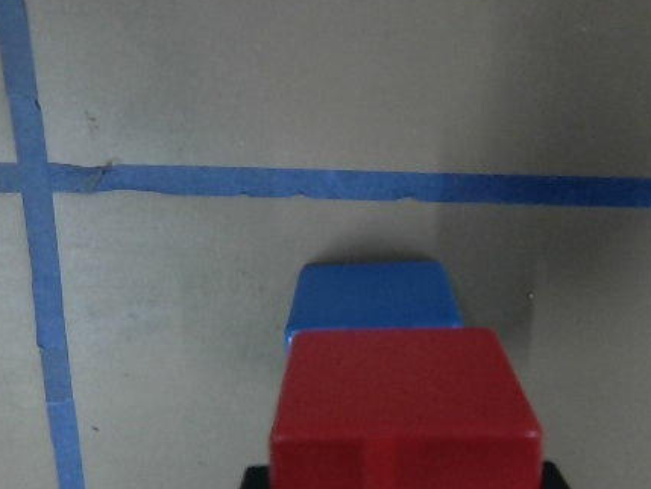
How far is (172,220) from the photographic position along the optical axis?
236 millimetres

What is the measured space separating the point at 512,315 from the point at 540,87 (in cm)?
7.8

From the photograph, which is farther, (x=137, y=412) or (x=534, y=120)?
(x=137, y=412)

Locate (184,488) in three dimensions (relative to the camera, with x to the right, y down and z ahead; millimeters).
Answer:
(-54, 94, 272)

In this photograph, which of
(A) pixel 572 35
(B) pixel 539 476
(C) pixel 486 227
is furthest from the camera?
(C) pixel 486 227

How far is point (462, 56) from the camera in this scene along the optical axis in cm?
21.4

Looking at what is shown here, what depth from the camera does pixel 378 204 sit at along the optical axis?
231mm

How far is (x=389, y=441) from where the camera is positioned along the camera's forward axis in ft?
0.420

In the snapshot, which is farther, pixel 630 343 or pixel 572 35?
pixel 630 343

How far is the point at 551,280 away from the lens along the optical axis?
0.777 feet

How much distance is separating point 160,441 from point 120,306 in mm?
56

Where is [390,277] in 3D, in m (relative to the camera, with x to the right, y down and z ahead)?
(0.021, 0.011, 0.225)

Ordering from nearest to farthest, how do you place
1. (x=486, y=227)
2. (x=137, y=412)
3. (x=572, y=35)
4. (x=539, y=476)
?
(x=539, y=476) < (x=572, y=35) < (x=486, y=227) < (x=137, y=412)

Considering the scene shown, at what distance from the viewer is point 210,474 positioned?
0.270m

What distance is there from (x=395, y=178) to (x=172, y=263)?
0.081 m

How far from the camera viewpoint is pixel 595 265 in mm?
234

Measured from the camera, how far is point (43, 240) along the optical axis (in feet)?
0.791

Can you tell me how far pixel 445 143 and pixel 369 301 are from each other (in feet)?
0.188

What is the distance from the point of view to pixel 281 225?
9.25 inches

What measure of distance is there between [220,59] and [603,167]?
12.6cm

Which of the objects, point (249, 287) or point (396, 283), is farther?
point (249, 287)

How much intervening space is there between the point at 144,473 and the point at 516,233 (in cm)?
16.6

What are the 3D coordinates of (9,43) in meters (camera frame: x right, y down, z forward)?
(-0.097, -0.062, 0.220)
